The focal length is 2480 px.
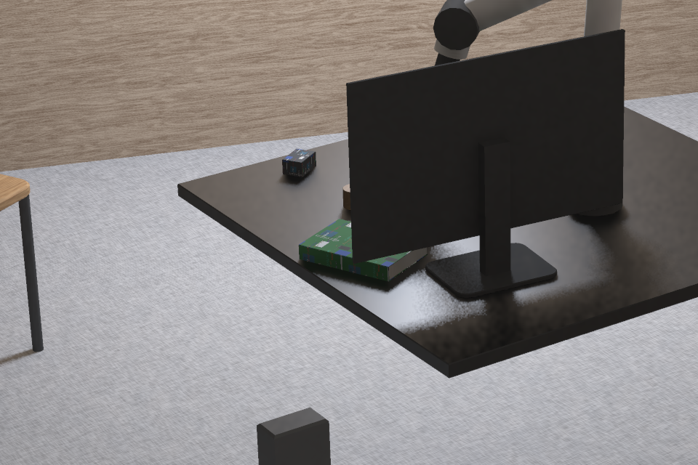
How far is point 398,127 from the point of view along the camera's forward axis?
181.31 inches

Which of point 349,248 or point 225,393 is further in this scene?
point 225,393

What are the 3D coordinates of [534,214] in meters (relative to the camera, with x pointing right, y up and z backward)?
(0.361, 0.035, -4.810)

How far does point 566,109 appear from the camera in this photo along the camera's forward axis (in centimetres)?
475.2

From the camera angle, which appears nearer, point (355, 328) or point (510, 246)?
point (510, 246)

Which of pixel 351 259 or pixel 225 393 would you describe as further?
pixel 225 393

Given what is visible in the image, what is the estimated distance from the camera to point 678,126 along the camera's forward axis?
298.09 inches

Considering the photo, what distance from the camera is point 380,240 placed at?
4.680m

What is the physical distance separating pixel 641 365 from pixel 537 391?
292 millimetres

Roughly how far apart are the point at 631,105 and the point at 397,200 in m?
3.194

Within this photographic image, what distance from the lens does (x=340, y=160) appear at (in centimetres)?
536.2

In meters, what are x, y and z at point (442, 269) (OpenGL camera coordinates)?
(0.182, -0.071, -4.818)

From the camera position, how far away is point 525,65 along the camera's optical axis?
467.5cm

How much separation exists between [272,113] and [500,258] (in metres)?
2.834

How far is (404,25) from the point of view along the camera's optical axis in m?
7.515

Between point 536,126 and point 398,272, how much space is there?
0.394m

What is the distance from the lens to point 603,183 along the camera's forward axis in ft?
15.925
